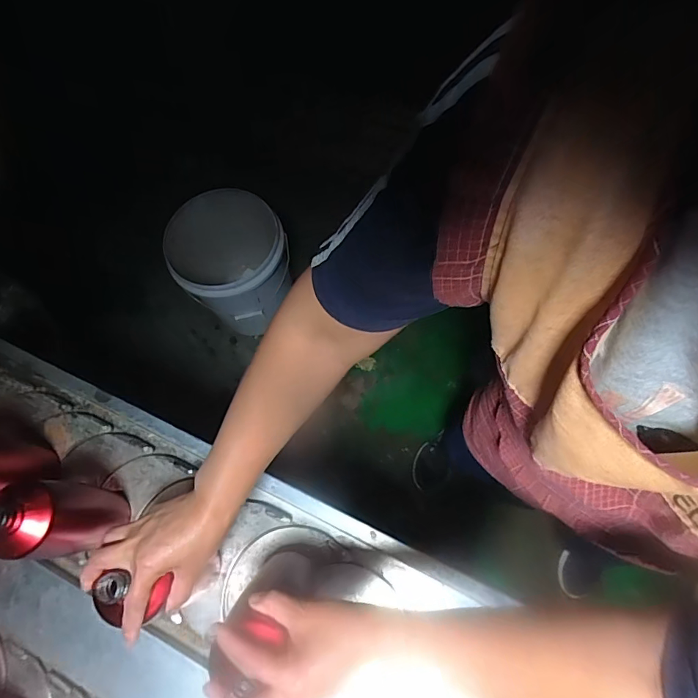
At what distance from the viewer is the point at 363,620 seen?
1.226 feet

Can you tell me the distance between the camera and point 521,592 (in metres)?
1.151

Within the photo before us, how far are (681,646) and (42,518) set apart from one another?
57.7cm

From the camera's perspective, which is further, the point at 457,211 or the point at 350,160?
the point at 350,160

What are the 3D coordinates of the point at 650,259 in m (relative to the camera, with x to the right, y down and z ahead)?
(0.120, -0.035, 0.180)

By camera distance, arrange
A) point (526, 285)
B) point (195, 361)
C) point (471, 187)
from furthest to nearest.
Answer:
point (195, 361) > point (526, 285) > point (471, 187)

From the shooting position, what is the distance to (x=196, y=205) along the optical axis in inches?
48.02

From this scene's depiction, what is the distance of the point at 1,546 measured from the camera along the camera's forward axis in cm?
46.3

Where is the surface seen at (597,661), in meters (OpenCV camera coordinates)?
(0.164, 0.206, 0.298)

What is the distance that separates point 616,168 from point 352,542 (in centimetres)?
55.5

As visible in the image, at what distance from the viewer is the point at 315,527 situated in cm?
61.3

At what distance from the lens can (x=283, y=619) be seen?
15.34 inches

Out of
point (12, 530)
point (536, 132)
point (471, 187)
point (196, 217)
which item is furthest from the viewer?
point (196, 217)

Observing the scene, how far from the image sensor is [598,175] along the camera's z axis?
0.177 m

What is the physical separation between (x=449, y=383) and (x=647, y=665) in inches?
42.75

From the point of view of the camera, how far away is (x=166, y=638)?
57.4 centimetres

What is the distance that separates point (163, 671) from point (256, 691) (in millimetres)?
273

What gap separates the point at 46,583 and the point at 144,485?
16.0 cm

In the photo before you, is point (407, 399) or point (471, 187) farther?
point (407, 399)

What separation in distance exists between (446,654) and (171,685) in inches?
15.72

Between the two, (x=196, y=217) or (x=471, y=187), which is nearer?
(x=471, y=187)

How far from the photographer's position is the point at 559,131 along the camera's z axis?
0.177 meters

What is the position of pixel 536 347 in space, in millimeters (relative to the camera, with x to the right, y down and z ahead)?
(109, -1, 264)
